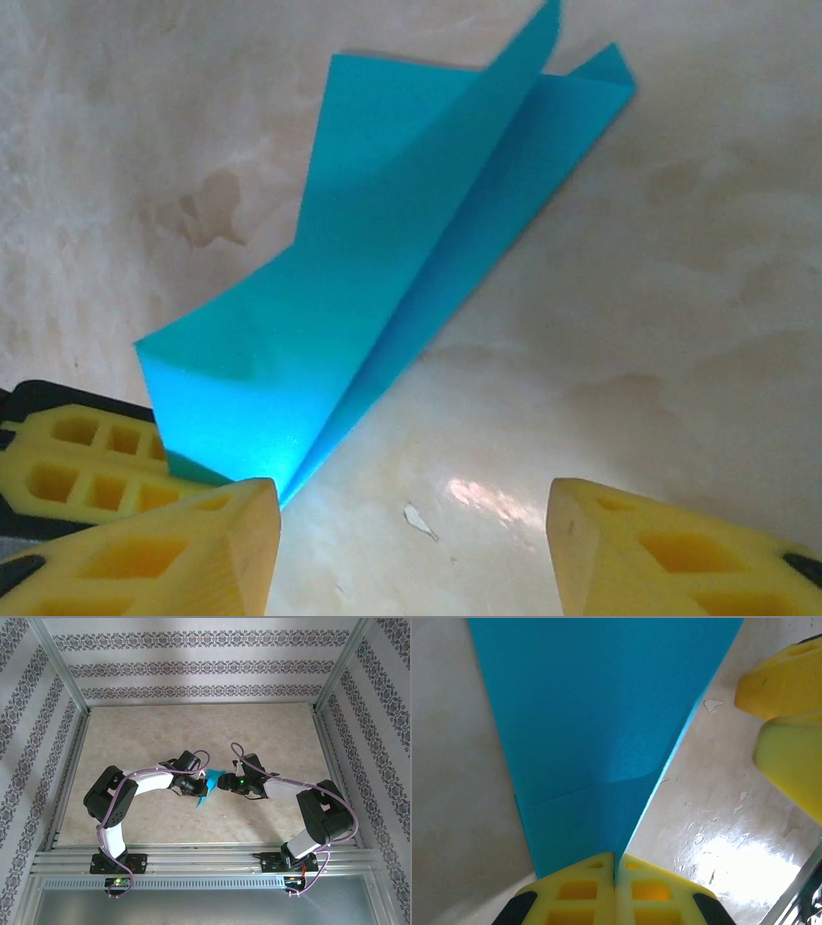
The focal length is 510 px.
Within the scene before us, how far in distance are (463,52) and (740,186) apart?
6.7cm

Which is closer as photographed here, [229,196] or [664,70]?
[664,70]

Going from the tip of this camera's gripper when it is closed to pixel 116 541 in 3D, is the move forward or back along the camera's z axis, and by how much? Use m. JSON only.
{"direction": "back", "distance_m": 0.025}

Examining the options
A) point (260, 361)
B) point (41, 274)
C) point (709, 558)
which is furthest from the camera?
point (41, 274)

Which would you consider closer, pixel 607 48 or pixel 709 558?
pixel 709 558

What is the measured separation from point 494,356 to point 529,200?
0.119ft

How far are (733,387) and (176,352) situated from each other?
0.380ft

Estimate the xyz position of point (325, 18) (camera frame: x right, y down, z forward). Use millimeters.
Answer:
(-25, -85, 144)

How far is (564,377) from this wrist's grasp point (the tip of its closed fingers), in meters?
0.041

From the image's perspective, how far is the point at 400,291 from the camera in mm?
120

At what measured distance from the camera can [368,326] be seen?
0.122 meters

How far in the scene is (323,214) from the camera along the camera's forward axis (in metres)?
0.146

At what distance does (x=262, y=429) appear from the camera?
0.413ft

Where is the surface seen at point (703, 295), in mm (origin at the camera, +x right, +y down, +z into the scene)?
(53, -3, 91)

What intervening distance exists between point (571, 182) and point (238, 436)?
0.322 feet

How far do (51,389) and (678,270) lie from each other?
0.159 metres

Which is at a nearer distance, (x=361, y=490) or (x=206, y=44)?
(x=361, y=490)

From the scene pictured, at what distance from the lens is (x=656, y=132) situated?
0.308 ft

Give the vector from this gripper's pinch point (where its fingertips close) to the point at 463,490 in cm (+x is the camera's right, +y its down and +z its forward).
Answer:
(1.2, 0.9, 3.3)

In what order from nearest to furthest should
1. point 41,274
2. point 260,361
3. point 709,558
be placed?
point 709,558, point 260,361, point 41,274

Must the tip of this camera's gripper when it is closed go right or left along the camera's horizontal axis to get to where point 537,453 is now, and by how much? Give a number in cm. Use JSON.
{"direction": "right", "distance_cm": 2.8}

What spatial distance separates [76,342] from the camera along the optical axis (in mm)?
271

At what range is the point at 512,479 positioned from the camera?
4.63 inches

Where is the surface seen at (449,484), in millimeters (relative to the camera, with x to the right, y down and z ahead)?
(10, 44, 128)

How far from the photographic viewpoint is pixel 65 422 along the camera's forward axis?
0.432ft

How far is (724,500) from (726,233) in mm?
48

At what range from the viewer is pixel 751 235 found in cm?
8.6
